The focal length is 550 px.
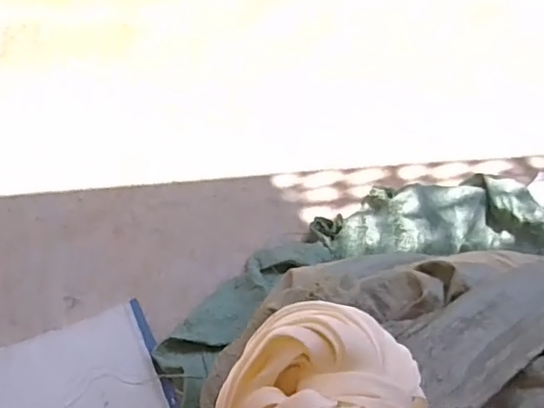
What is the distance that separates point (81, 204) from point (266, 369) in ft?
3.35

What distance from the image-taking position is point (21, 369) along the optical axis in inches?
33.38

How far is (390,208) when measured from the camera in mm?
1238

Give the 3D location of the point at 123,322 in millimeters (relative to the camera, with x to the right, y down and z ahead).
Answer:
(-274, 218, 967)

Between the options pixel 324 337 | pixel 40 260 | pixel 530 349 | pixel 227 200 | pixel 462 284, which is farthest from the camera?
pixel 227 200

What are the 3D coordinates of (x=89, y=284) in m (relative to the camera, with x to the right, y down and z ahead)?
(-0.348, 0.154, 0.997)

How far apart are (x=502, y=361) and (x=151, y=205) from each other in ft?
2.36

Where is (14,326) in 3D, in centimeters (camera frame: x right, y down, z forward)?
(-46.7, 22.1, 92.7)

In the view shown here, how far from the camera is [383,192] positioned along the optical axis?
1.28m

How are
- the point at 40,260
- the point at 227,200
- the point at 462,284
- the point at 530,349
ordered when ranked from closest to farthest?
the point at 530,349
the point at 462,284
the point at 40,260
the point at 227,200

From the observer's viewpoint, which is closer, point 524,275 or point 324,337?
point 324,337

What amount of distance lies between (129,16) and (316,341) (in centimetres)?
171.1

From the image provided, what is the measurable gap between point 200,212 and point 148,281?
8.14 inches

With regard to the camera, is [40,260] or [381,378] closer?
[381,378]

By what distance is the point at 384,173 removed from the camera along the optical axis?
1.39 meters

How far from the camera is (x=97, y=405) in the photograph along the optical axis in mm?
844

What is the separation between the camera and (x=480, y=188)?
4.280 feet

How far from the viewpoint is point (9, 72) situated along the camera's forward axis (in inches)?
60.47

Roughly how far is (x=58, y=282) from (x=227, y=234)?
356 millimetres

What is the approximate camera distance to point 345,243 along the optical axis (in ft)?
3.75

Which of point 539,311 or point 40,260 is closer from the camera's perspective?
point 539,311

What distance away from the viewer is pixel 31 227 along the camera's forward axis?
106.2cm

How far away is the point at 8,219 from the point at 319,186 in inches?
27.35
